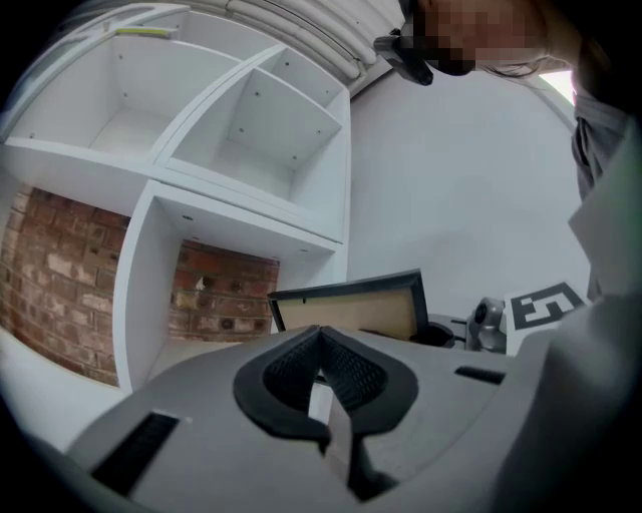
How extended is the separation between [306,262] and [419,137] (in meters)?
0.74

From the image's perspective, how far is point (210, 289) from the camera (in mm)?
370

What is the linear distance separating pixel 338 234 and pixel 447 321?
0.652ft

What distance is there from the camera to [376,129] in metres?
0.72

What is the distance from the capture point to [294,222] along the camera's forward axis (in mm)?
205

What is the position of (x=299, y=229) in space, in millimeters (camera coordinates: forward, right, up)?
(211, -30, 36)

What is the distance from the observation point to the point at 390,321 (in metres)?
0.12

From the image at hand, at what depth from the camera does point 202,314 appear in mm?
346

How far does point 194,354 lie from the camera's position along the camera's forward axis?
21.3 centimetres

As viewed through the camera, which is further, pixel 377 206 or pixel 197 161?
pixel 377 206

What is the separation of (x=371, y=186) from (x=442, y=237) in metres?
0.41

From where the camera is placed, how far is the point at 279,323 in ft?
0.71

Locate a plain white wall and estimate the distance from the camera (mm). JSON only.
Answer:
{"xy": [452, 190], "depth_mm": 390}

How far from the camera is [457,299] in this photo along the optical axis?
33.4 cm

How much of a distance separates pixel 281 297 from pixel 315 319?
0.06 m

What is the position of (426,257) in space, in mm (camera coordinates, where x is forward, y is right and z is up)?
(432, 344, -6)

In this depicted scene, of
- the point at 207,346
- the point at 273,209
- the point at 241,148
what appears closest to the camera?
the point at 273,209

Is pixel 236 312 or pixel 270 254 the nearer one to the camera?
pixel 270 254
